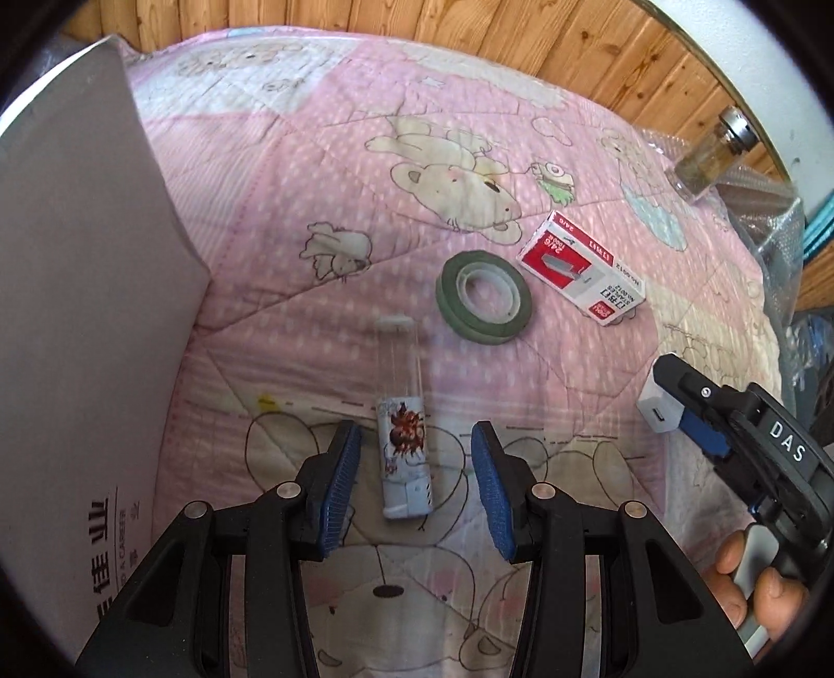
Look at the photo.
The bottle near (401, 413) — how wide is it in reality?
18 mm.
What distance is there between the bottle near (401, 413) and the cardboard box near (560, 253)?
112 mm.
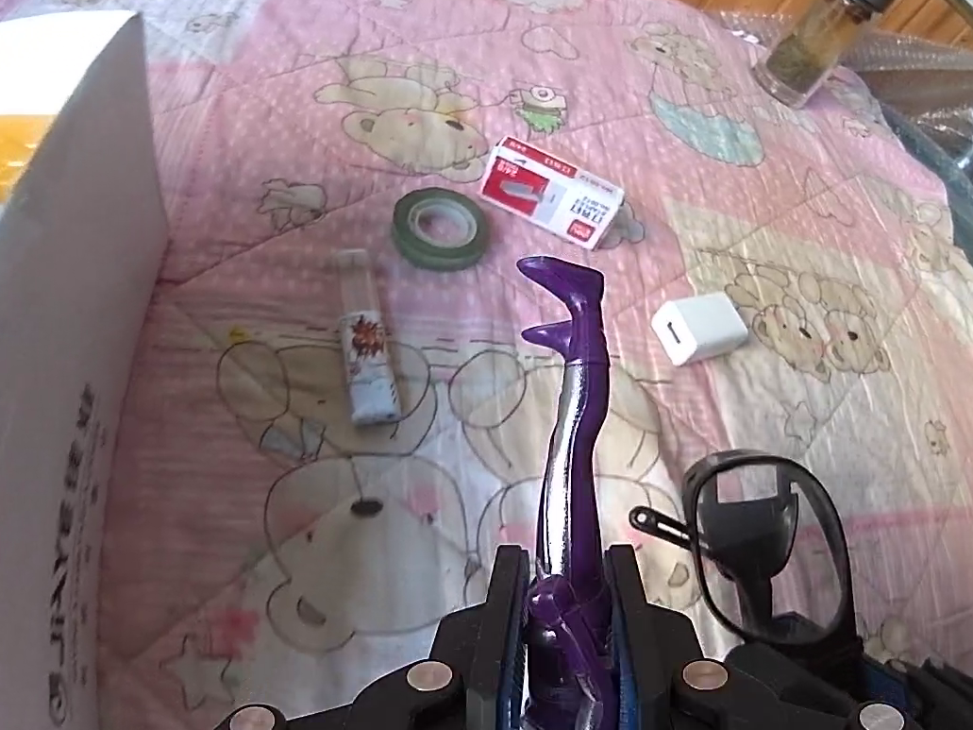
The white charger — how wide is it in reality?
32 mm.
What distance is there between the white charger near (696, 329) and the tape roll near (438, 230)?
136 mm.
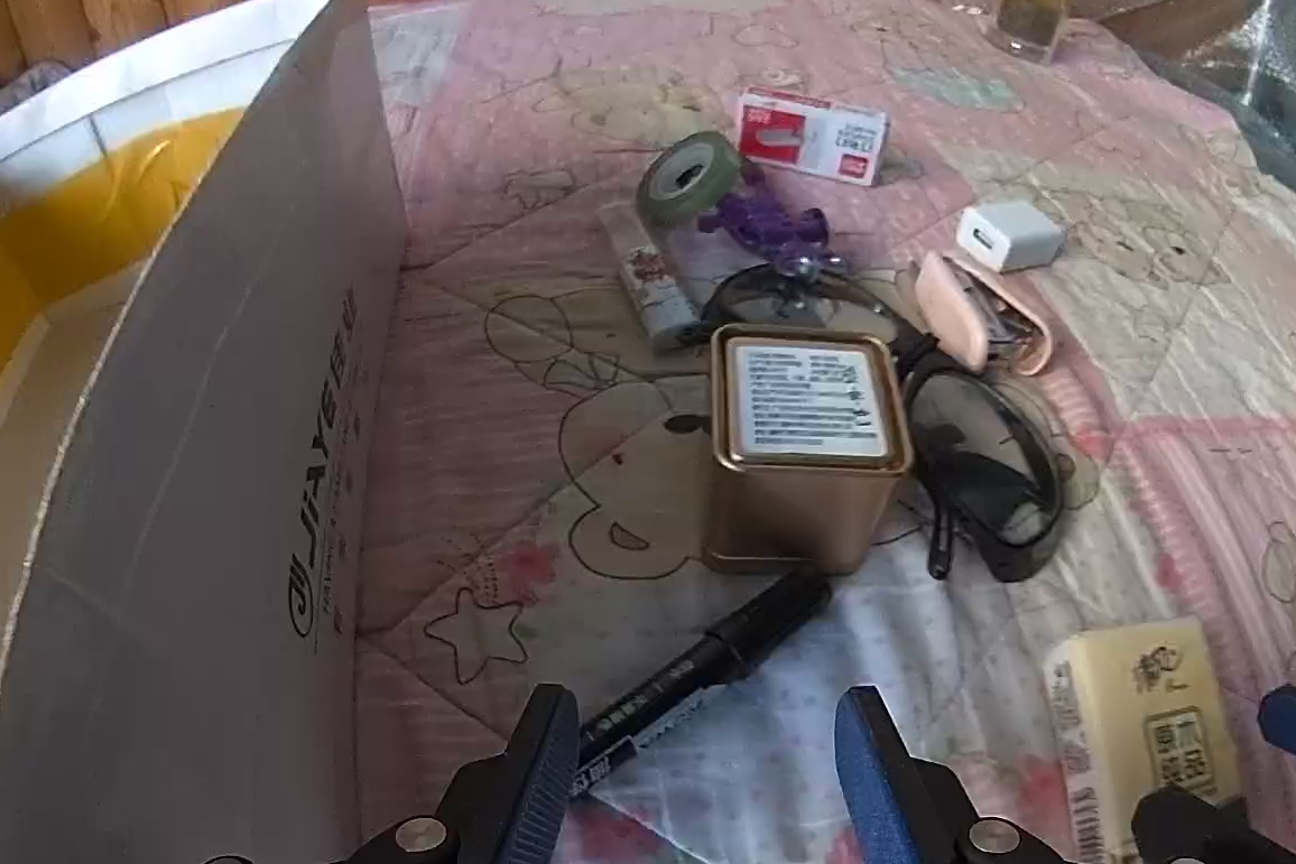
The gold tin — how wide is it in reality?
47 mm.
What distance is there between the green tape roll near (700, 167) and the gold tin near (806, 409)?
161 mm.
